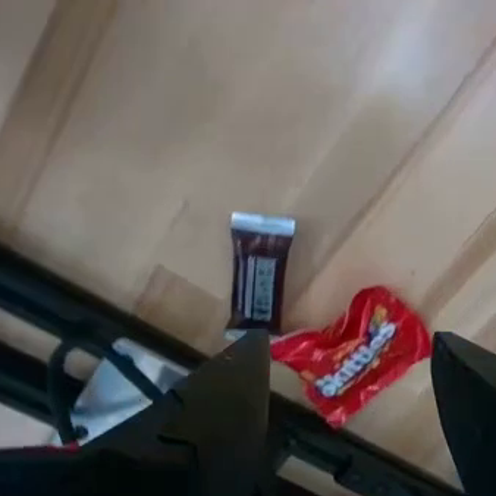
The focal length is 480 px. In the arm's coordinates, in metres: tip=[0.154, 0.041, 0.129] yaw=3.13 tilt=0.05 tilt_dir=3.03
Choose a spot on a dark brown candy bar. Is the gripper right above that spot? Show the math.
Dark brown candy bar: pixel (261, 234)
Spot straight below the gripper: (316, 211)
Error right in the image ≈ -0.028 m
Error up in the image ≈ -0.009 m
Image right, in the arm's axes = (cos(yaw), sin(yaw)) = (cos(3.13), sin(3.13)) = (-1.000, 0.012)
Image up, in the arm's axes = (-sin(yaw), cos(yaw)) = (-0.012, -1.000)
Move = error right × image right + error up × image up = -0.028 × (-1.000, 0.012) + (-0.009) × (-0.012, -1.000) = (0.028, 0.009) m
Target = tip + move = (0.154, 0.041) + (0.028, 0.009) = (0.182, 0.050) m
Length of the move = √(0.028² + 0.009²) = 0.029 m
Lined up (within 0.02 m)? 0.029 ≥ 0.02, so no
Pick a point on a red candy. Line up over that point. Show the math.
Red candy: pixel (349, 358)
Spot straight below the gripper: (316, 211)
Error right in the image ≈ 0.017 m
Error up in the image ≈ -0.078 m
Image right, in the arm's axes = (cos(yaw), sin(yaw)) = (cos(3.13), sin(3.13)) = (-1.000, 0.012)
Image up, in the arm's axes = (-sin(yaw), cos(yaw)) = (-0.012, -1.000)
Move = error right × image right + error up × image up = 0.017 × (-1.000, 0.012) + (-0.078) × (-0.012, -1.000) = (-0.016, 0.078) m
Target = tip + move = (0.154, 0.041) + (-0.016, 0.078) = (0.138, 0.119) m
Length of the move = √((-0.016)² + 0.078²) = 0.080 m
Lined up already (within 0.02 m)? 0.080 ≥ 0.02, so no
